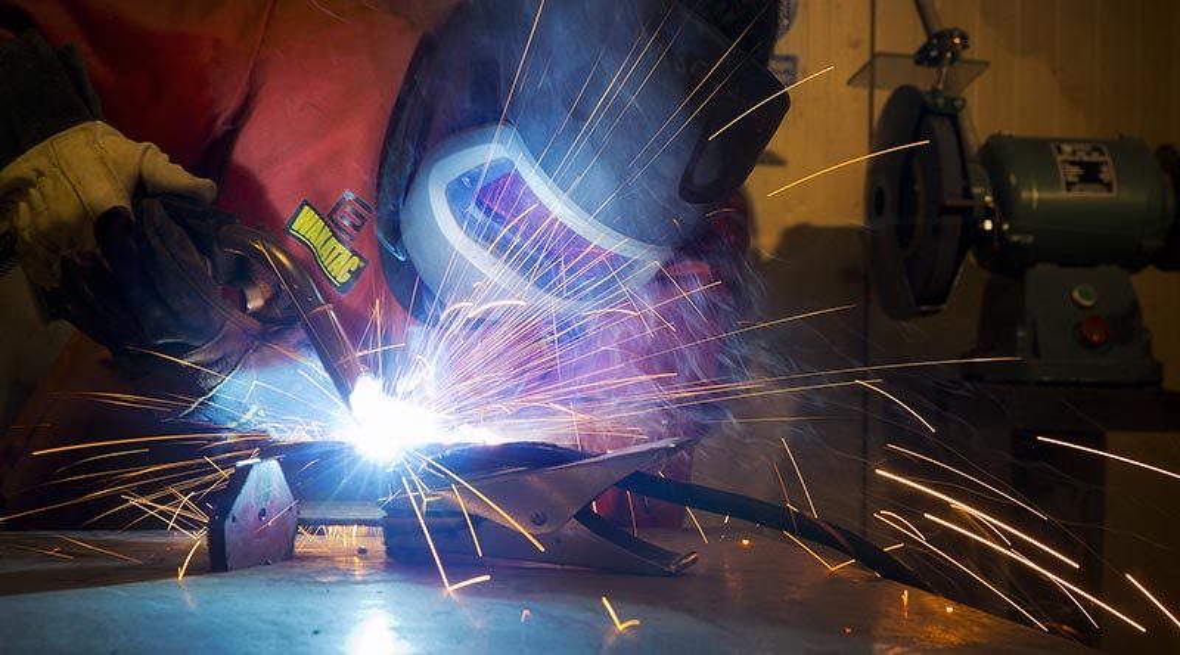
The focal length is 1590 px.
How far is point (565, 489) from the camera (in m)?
0.973
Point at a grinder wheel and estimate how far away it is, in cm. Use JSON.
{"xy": [918, 204], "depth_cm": 146.5}
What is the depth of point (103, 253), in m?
1.146
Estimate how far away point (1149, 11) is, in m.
1.858
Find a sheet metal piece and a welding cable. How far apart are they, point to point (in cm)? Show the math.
Sheet metal piece: pixel (254, 518), depth ≈ 99.7 cm
Welding cable: pixel (772, 520), depth ≈ 102.2 cm
Offset in the image plane ≈ 32.7 cm
Depth offset = 102.2 - 99.7 = 2.5 cm
Distance = √(offset in the image plane² + depth offset²) = √(32.7² + 2.5²) = 32.8 cm
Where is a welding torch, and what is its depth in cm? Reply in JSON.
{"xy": [295, 294], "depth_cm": 107.0}
